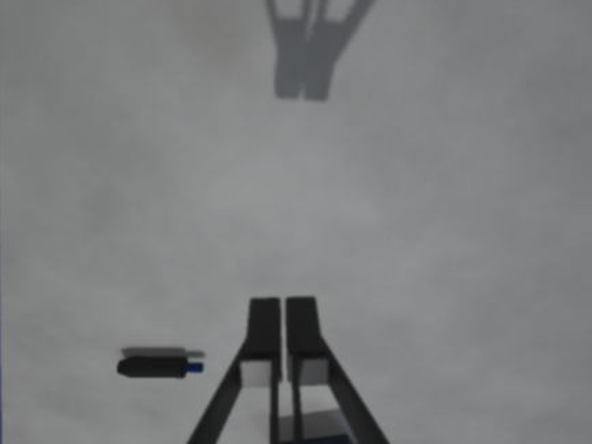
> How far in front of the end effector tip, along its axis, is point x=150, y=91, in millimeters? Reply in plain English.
Approx. 58 mm.
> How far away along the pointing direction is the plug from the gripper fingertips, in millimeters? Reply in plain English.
That'd be 76 mm.
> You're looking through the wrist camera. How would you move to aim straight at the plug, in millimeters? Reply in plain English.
70 mm left and 104 mm down should do it.
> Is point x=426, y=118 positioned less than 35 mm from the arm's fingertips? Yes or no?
no
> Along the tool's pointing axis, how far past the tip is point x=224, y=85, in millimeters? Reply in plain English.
Roughly 55 mm ahead of the tips.
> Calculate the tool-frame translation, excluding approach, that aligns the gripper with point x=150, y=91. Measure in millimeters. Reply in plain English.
Go 48 mm left and 52 mm up.
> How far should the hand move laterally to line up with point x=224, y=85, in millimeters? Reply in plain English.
20 mm left.
